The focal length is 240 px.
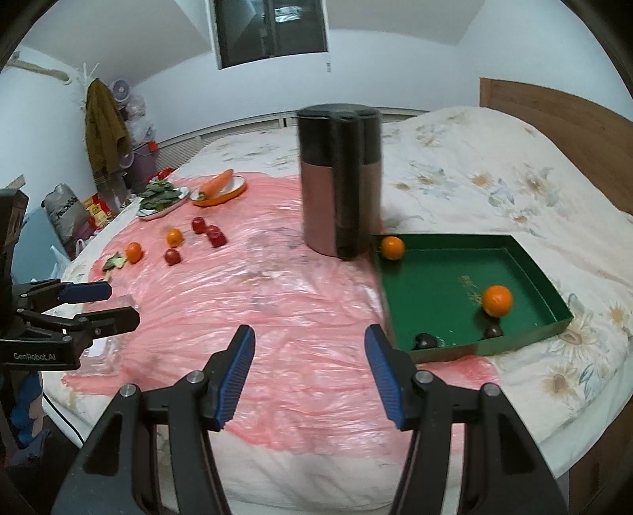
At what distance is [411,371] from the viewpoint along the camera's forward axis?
0.260ft

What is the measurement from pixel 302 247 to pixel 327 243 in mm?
50

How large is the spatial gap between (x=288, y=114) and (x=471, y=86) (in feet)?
5.61

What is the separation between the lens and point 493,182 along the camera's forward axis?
535 millimetres

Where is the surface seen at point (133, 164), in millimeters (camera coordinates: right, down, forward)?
(-1626, -929, 1664)

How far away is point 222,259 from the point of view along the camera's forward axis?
0.40 meters

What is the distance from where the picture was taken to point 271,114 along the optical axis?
5.829 feet

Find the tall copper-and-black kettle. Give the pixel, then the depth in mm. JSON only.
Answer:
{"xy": [340, 178], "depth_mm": 274}

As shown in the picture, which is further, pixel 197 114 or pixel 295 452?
pixel 197 114

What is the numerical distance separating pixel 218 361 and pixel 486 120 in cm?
116.7

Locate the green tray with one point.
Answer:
[530,261]

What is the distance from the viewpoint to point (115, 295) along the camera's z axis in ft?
1.20

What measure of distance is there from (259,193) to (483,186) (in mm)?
638

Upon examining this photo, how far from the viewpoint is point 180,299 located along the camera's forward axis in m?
0.33

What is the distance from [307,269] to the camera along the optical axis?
371 mm

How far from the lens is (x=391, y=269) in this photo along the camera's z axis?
0.35 metres

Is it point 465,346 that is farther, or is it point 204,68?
point 204,68

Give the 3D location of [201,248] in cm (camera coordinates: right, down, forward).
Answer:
(-21.2, -3.4, 44.4)

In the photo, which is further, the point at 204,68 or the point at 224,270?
the point at 204,68
